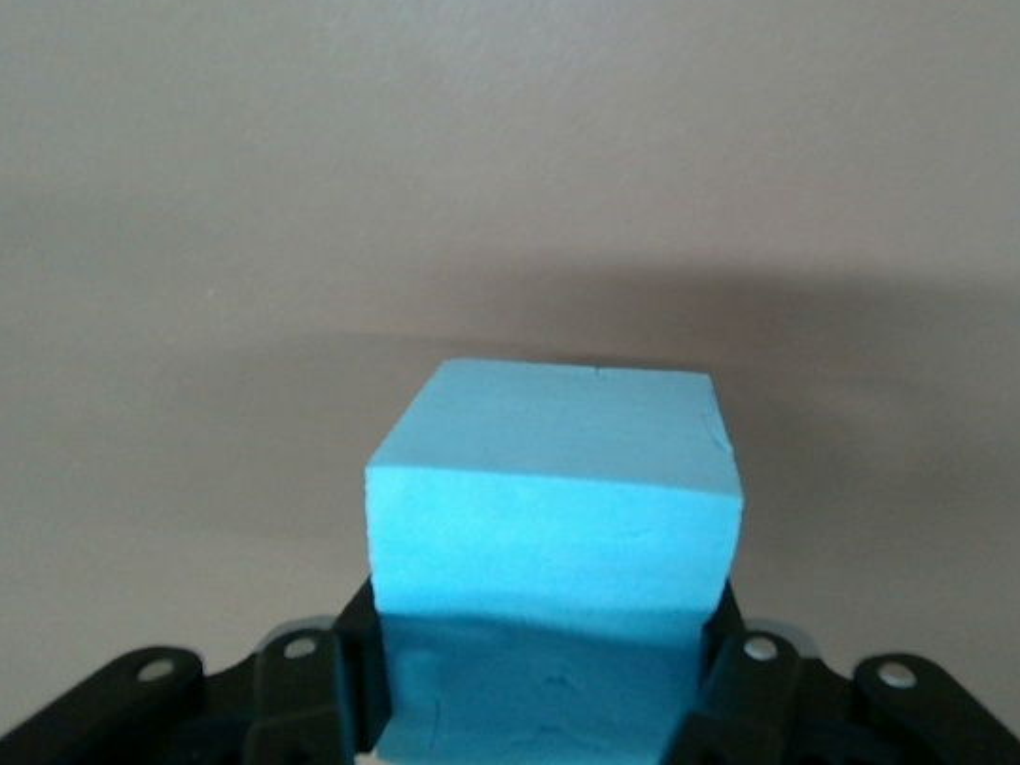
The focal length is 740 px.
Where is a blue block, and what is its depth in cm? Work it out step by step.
Pixel: (553, 504)
Edge pixels: (371, 561), (731, 561)
Size in pixels = 731 - 371 = 360 px
Actual size ~ 6.0 cm
Depth = focal length * actual size / size in pixels = 740 * 6.0 / 360 = 12.3 cm
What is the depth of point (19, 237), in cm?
23.4
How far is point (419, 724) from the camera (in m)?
0.127
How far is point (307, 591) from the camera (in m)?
0.257
